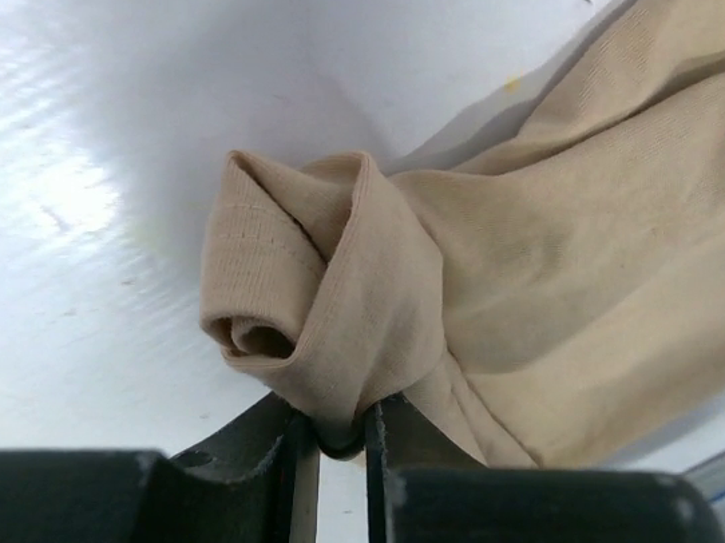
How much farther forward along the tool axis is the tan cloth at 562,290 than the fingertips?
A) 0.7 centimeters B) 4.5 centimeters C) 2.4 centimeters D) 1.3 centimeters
C
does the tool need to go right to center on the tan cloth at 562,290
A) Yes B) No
A
